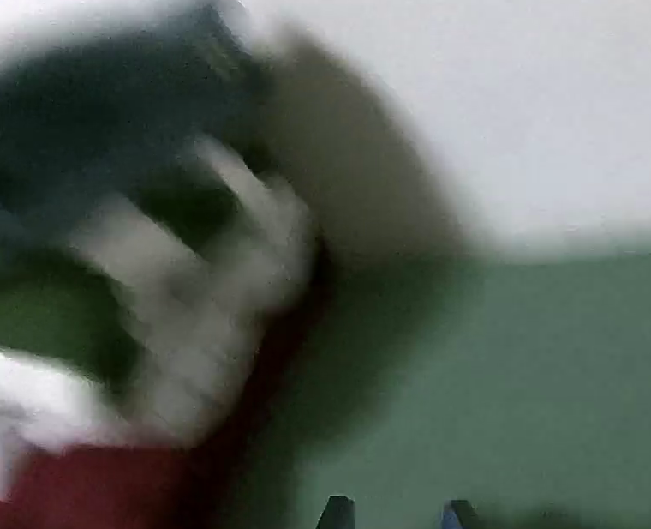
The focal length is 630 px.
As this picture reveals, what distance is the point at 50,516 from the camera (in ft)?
0.693

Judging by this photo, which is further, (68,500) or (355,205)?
(355,205)

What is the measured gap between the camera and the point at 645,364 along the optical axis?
222 millimetres

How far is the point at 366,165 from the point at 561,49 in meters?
0.120

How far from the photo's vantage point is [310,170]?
0.349 m

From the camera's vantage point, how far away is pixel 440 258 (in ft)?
1.134

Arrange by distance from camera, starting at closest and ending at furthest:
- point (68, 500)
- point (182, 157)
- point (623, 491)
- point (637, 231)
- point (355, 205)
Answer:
point (623, 491)
point (68, 500)
point (182, 157)
point (637, 231)
point (355, 205)

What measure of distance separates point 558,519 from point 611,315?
0.108 m

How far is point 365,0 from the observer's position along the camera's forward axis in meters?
0.286

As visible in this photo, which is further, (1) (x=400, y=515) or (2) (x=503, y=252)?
(2) (x=503, y=252)

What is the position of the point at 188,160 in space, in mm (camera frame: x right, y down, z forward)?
(-55, -42, 249)

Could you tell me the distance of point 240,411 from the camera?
25.8 centimetres

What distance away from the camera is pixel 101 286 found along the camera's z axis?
0.651 feet

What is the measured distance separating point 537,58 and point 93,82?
0.630ft

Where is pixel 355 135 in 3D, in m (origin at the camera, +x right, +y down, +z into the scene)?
(0.015, -0.068, 0.329)

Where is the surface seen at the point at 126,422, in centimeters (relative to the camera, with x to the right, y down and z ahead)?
(-7.0, 5.3, 20.9)

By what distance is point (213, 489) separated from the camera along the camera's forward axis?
0.233m

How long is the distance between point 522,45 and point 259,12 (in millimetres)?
130

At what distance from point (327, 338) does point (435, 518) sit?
0.131m

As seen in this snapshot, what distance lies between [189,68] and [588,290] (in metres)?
0.201

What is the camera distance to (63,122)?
0.196 metres

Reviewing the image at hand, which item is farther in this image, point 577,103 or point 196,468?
point 577,103

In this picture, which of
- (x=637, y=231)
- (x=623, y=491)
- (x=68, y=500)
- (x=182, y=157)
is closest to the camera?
(x=623, y=491)
